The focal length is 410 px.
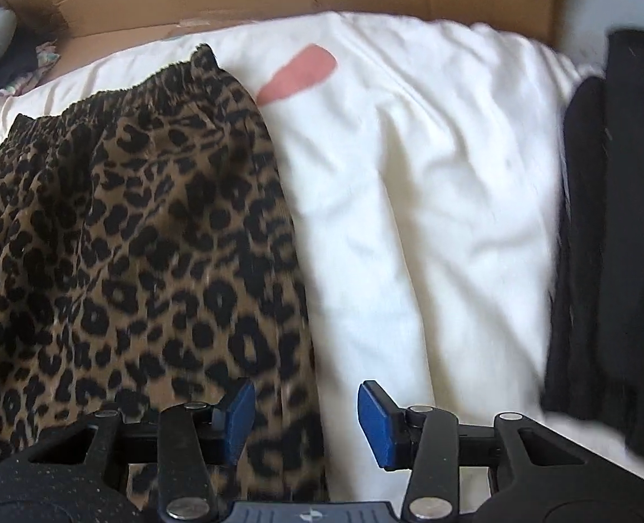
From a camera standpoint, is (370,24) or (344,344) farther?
(370,24)

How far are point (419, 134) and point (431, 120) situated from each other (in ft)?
0.056

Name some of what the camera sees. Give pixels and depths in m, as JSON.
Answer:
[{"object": "bedcover", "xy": [429, 192], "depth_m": 0.255}]

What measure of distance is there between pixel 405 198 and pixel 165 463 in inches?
8.64

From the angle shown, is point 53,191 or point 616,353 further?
point 53,191

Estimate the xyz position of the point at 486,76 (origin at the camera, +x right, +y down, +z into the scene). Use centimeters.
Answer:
(12.9, -14.6, 28.2)

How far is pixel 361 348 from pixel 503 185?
0.139 metres

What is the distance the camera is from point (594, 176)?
8.52 inches

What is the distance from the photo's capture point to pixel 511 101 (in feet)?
0.877

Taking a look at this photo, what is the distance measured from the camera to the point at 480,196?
0.811 ft

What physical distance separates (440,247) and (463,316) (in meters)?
0.045

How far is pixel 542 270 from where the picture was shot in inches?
8.39

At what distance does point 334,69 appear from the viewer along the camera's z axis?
305 millimetres

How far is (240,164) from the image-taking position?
0.272 meters

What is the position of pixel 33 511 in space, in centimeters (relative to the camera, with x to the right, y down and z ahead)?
(-4.4, 3.8, 4.3)

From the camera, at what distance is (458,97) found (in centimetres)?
27.7

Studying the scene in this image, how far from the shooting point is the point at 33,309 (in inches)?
10.19
